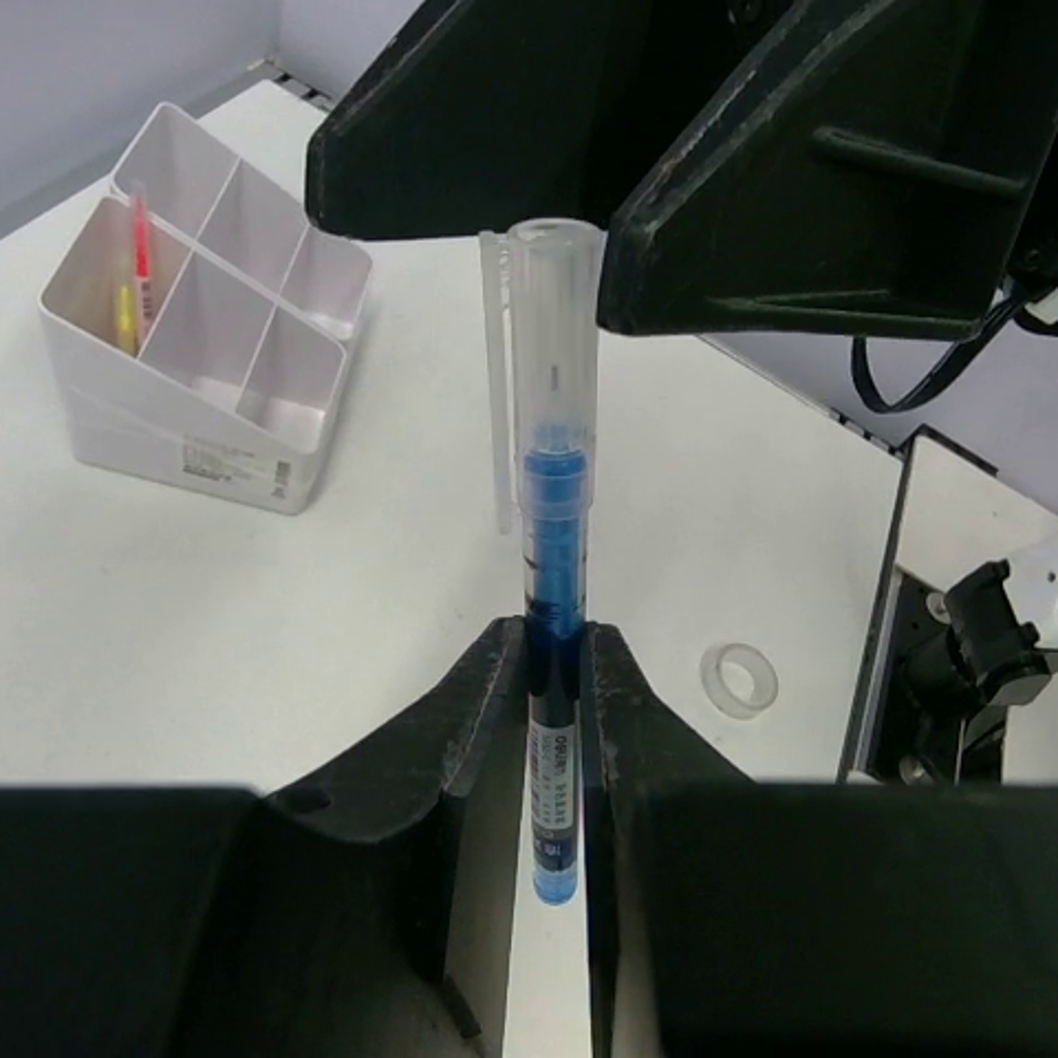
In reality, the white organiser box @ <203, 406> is 17 cm wide.
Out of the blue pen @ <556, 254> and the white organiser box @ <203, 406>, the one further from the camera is the white organiser box.
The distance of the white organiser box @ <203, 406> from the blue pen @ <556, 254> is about 43 cm.
